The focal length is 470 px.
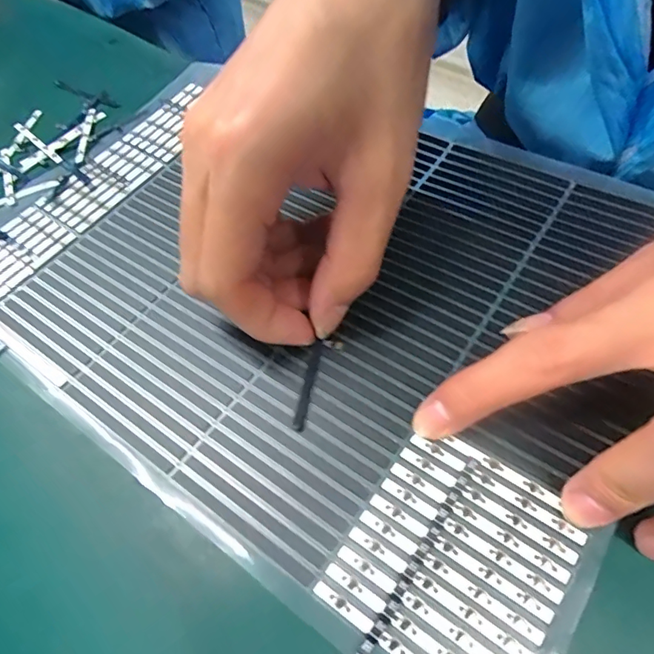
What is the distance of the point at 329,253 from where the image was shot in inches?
6.76

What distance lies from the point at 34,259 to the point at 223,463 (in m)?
0.149

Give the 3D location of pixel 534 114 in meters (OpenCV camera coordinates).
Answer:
(0.114, -0.116, 0.273)

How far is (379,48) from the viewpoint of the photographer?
5.85 inches

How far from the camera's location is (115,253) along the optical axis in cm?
23.1

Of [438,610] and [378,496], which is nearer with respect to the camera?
[438,610]

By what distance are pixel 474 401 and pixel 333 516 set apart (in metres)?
0.061

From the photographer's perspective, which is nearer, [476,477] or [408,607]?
[408,607]

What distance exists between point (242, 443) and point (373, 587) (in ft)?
0.217

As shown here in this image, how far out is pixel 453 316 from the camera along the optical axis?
197 mm

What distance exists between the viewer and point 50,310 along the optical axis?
0.691 feet

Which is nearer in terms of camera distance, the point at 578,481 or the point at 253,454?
the point at 578,481

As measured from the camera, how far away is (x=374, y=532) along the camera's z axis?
0.482 feet

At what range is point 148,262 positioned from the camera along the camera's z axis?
22.6 centimetres

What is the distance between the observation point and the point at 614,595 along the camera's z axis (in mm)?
134

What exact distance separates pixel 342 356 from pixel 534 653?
113 mm

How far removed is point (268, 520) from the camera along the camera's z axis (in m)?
0.154

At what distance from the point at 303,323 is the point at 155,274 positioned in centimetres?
8.5

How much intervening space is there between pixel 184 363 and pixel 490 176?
6.85 inches

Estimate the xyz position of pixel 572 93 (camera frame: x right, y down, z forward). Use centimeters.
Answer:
(12.4, -11.8, 25.3)

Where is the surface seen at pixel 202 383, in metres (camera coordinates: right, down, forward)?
(-0.051, 0.023, 0.185)
